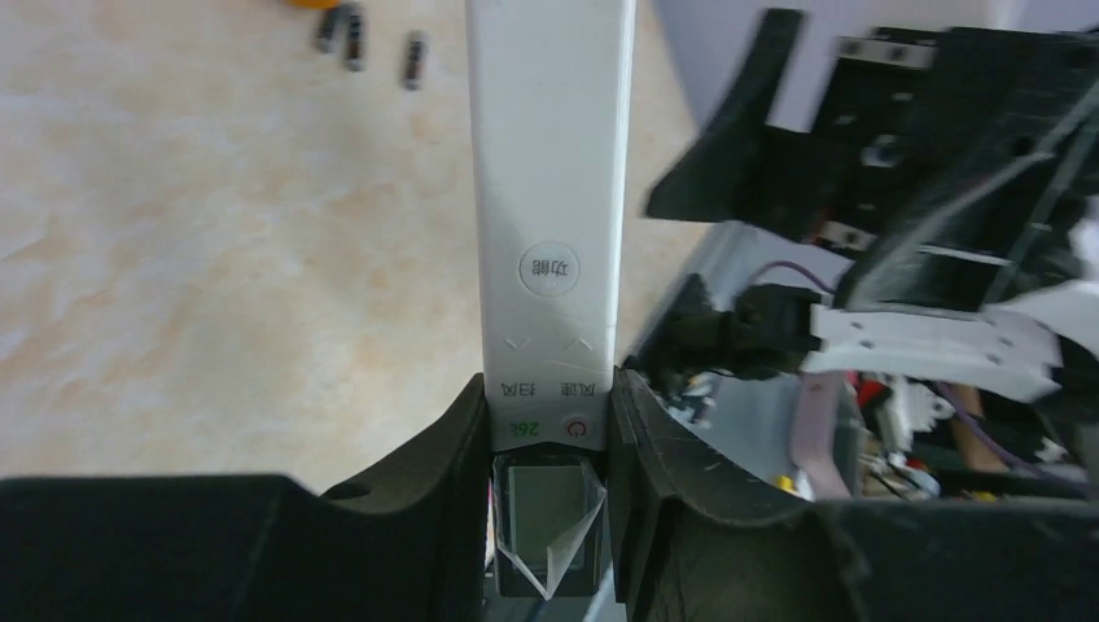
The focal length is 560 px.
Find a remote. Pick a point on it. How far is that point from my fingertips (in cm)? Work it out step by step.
Where the fingertips would meet: at (558, 384), depth ≈ 14.9 cm
Remote: at (551, 48), depth ≈ 10.0 cm
Forward = object depth - fingertip depth = 10.0 - 14.9 = -4.9 cm
Right of the fingertips ≈ -0.1 cm
Down from the fingertips ≈ -6.7 cm
Distance = sqrt(forward^2 + right^2 + down^2) = sqrt((-4.9)^2 + (-0.1)^2 + (-6.7)^2) = 8.3 cm
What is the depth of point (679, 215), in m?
0.26
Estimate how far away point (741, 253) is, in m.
0.81
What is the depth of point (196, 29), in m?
0.28
